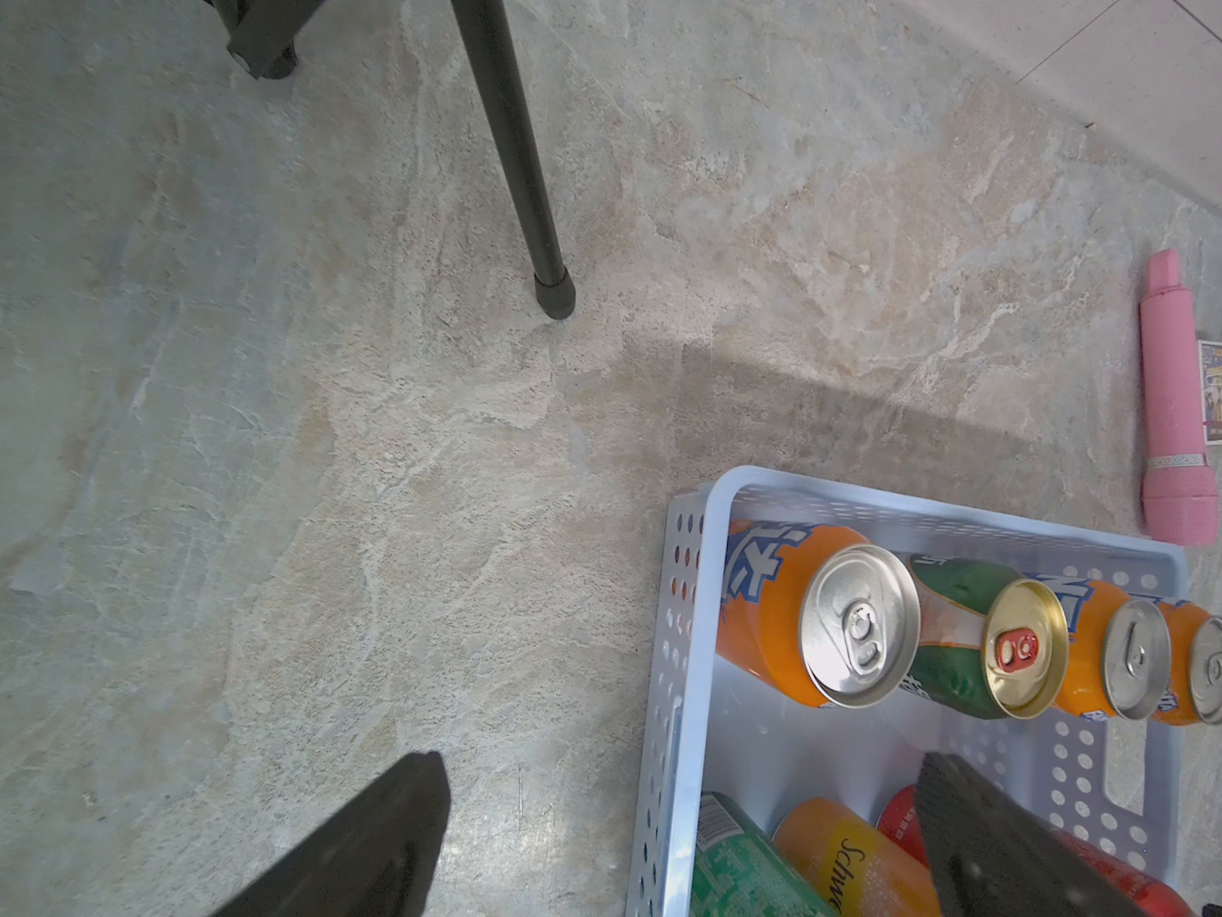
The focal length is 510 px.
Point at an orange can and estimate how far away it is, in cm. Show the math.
Pixel: (819, 600)
Edges: (722, 605), (919, 625)
Size in pixels = sqrt((919 - 722)**2 + (625 - 605)**2) = 198 px
Actual size ~ 7.3 cm
Distance = focal length * actual size / size in pixels = 510 * 7.3 / 198 = 18.8 cm
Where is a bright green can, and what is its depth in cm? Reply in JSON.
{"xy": [748, 883], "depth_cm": 20.5}
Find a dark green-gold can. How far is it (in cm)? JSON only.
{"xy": [992, 654], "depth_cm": 20.7}
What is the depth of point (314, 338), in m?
0.215
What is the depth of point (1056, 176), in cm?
41.3
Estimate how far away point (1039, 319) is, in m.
0.398
